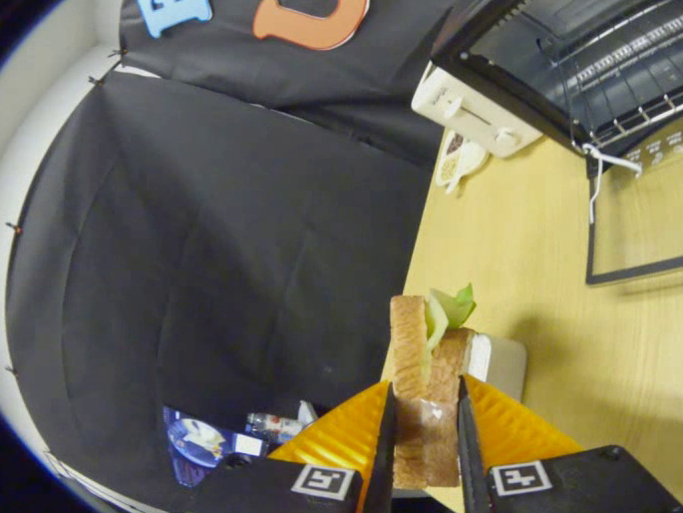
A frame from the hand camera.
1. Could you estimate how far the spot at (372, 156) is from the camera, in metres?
0.947 m
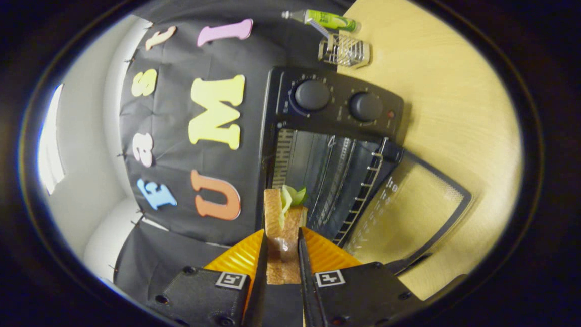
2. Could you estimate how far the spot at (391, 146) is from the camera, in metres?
0.172 m
